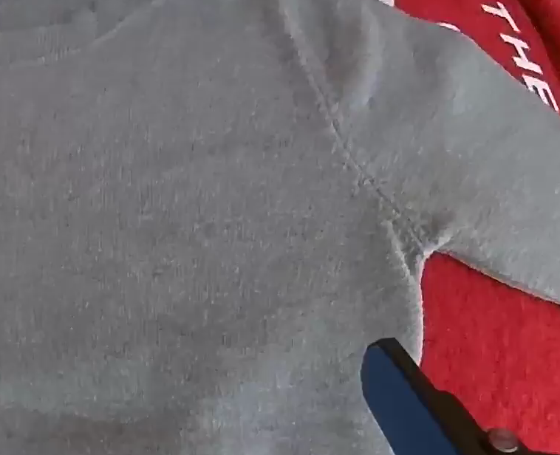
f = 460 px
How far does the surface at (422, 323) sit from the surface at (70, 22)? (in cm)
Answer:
about 27.2 centimetres
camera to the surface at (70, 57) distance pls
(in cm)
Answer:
about 24.3 centimetres
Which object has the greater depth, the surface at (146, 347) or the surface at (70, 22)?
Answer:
the surface at (70, 22)
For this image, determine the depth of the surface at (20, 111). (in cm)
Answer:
about 23.2 centimetres
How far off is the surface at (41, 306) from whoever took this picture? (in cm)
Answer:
about 20.4 centimetres
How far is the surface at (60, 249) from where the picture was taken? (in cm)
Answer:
about 21.3 centimetres
